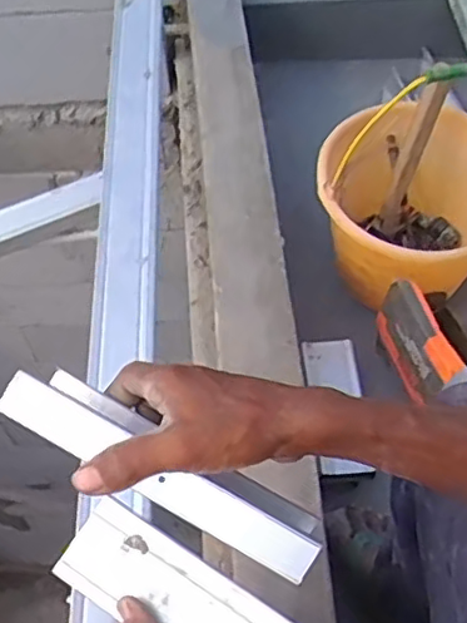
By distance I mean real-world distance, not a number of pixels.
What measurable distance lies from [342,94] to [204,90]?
13.52 inches

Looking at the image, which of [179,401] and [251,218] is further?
[251,218]

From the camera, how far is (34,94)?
161.5cm

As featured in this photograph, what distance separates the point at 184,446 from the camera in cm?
41.6

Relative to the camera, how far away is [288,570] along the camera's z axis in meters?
0.424

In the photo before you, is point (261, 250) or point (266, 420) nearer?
point (266, 420)

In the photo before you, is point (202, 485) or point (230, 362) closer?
point (202, 485)

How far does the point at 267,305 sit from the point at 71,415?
0.502 meters

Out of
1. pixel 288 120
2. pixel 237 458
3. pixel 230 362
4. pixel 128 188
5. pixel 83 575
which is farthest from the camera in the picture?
pixel 288 120

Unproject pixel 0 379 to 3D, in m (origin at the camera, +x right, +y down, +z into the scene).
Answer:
(-0.810, 0.238, 2.530)

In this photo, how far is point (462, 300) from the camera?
112.8 cm

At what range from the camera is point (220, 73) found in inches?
45.66

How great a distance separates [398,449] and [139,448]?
15.3 centimetres

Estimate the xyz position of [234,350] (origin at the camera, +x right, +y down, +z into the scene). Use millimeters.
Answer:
(2, 50, 912)

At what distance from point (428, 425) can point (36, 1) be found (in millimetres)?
1321

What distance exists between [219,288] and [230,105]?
13.31 inches

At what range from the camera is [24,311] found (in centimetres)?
215.8

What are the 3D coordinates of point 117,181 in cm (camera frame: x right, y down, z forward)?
(-16.0, -17.7, 103.5)

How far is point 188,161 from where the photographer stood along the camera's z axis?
1410 mm

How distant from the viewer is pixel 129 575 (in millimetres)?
553

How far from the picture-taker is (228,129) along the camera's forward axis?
1.079 metres

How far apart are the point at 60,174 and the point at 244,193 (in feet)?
2.838

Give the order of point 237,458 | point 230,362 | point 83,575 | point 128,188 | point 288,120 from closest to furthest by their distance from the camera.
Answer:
point 237,458 < point 83,575 < point 230,362 < point 128,188 < point 288,120
